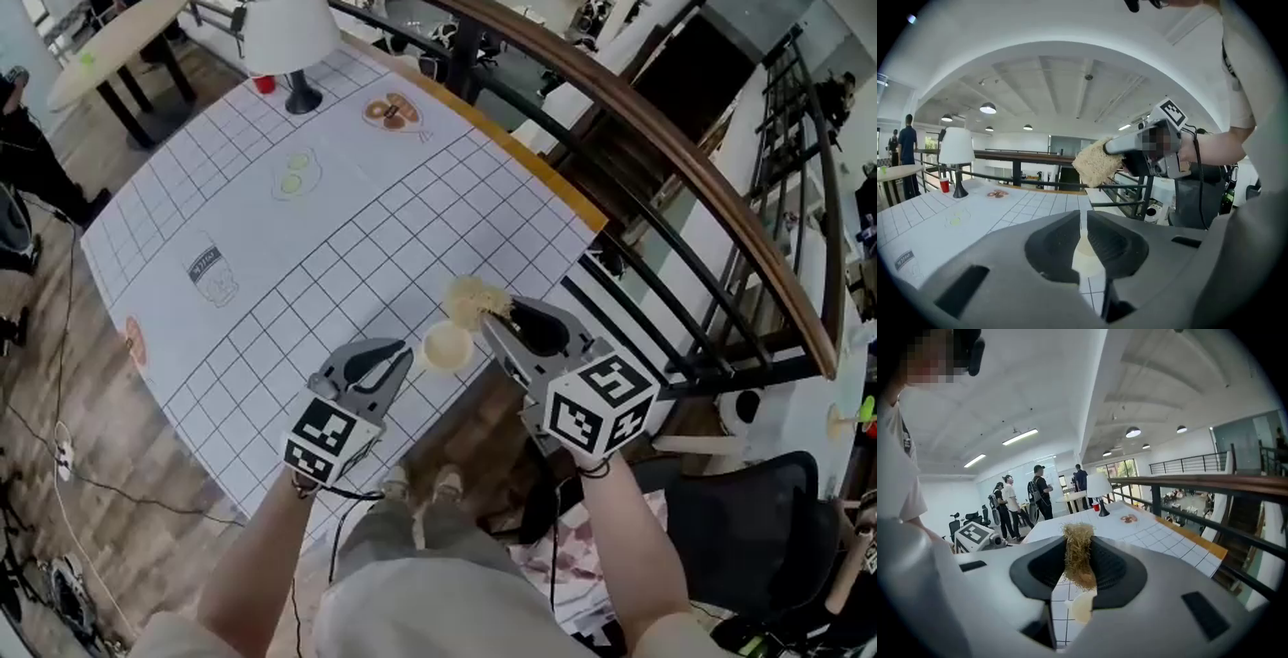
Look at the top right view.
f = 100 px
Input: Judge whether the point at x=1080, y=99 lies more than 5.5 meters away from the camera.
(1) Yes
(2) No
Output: (2)
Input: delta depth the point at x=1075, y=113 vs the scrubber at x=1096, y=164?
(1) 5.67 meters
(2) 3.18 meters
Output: (1)
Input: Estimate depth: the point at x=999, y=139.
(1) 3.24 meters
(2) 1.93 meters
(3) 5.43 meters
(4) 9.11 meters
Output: (3)
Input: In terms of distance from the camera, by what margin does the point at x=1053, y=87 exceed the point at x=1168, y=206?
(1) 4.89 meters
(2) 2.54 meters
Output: (2)
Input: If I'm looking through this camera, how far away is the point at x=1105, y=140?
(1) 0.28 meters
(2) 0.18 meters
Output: (2)
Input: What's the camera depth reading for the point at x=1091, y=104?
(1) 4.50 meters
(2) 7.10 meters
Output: (1)
